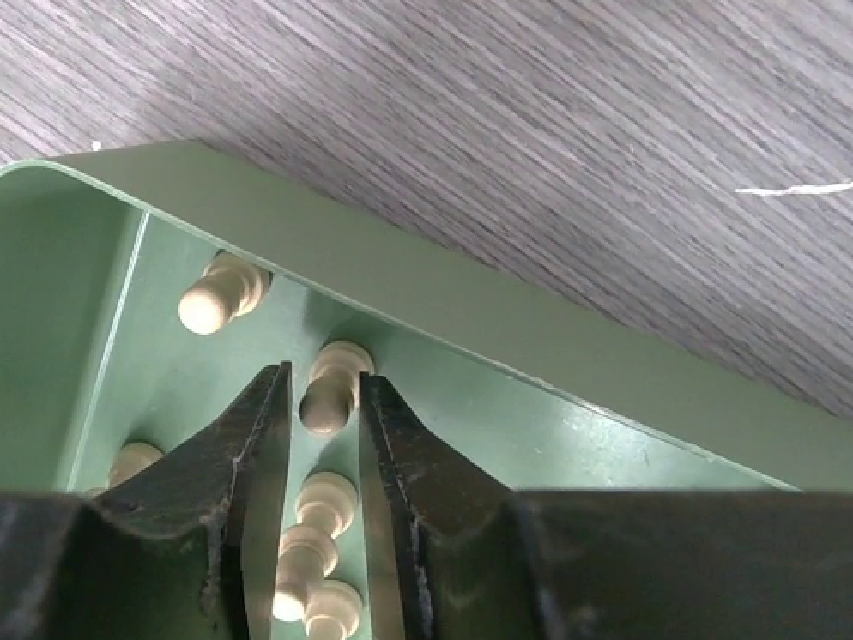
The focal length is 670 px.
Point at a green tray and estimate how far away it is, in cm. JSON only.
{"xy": [74, 361], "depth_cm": 17.1}
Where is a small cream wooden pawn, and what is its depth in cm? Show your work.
Position in the image: (230, 287)
Edge pixels: (201, 278), (243, 313)
Apparent span = √((243 − 201)² + (313 − 278)²) = 55 px
Real span ≈ 1.2 cm
Distance = focal length × real span / apparent span = 670 × 1.2 / 55 = 14.6 cm
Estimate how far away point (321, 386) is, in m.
0.142
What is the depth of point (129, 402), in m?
0.183
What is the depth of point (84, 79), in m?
0.159
